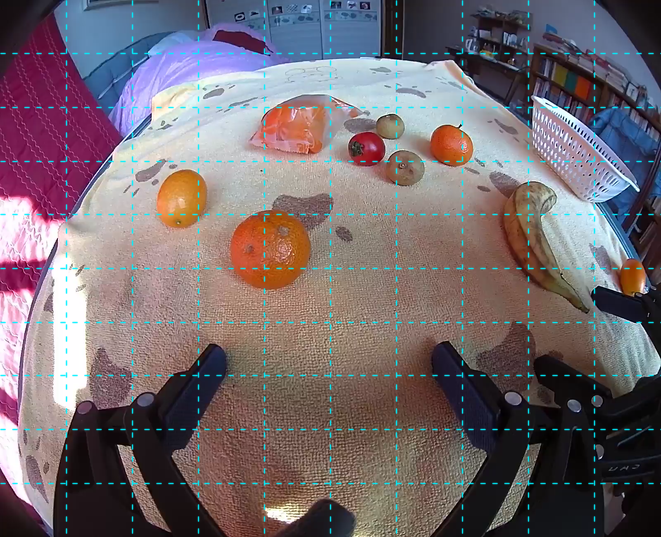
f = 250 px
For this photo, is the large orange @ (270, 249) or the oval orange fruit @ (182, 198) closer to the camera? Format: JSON {"answer": "large orange"}
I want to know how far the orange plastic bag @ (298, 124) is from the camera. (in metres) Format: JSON {"answer_m": 0.170}
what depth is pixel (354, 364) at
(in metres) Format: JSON {"answer_m": 0.108}
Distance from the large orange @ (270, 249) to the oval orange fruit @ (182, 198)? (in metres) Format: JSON {"answer_m": 0.086}
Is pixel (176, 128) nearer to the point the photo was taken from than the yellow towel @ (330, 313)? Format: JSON {"answer": false}
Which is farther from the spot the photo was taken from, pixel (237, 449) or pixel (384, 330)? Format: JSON {"answer": "pixel (384, 330)"}
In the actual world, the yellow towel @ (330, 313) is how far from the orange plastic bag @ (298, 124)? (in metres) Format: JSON {"answer_m": 0.144}
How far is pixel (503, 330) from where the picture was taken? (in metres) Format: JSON {"answer_m": 0.110}
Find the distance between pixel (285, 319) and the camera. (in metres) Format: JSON {"answer_m": 0.122}
